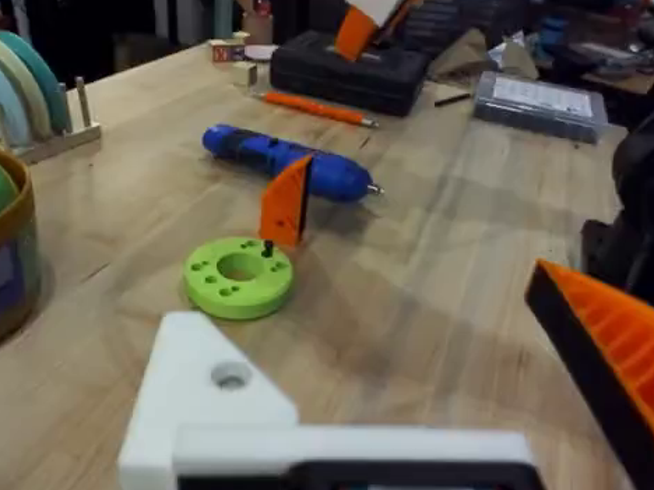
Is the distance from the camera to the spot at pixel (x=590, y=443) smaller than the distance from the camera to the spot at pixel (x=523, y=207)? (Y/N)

Y

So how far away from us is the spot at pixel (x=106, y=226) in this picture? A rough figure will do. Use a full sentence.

Looking through the camera, the spot at pixel (x=106, y=226) is about 46 centimetres away.

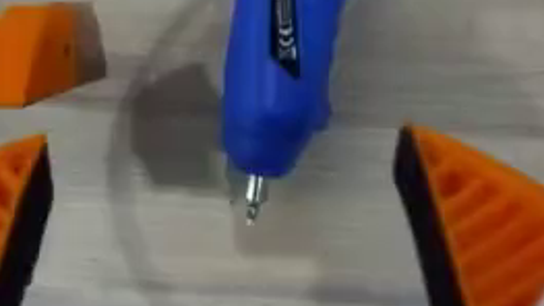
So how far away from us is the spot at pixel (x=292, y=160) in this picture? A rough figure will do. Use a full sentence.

Looking through the camera, the spot at pixel (x=292, y=160) is about 34 centimetres away.

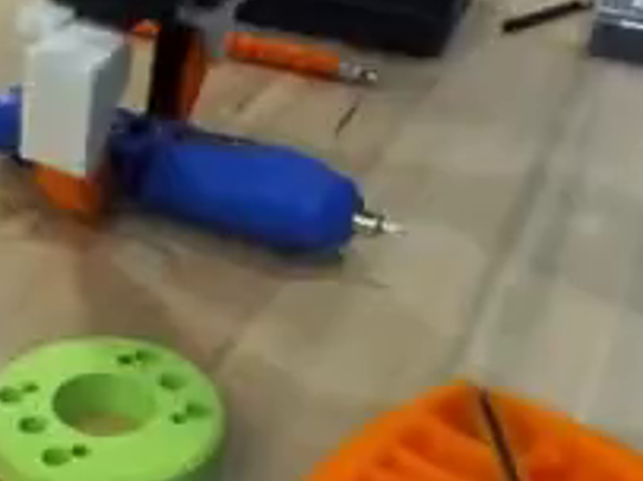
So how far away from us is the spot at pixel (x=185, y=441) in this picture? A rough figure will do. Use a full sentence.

Looking through the camera, the spot at pixel (x=185, y=441) is about 40 centimetres away.

